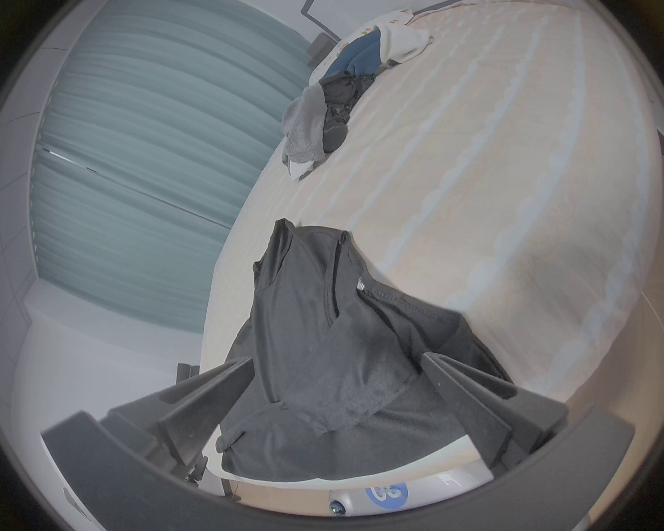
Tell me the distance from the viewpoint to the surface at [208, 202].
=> 1327 mm.
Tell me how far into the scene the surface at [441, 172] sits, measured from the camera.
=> 148 mm.
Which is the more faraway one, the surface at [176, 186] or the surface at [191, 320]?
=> The surface at [191, 320].
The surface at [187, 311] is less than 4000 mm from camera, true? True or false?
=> True.
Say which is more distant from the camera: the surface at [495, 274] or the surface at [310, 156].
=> The surface at [310, 156].
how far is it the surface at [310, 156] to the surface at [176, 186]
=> 1508 mm.
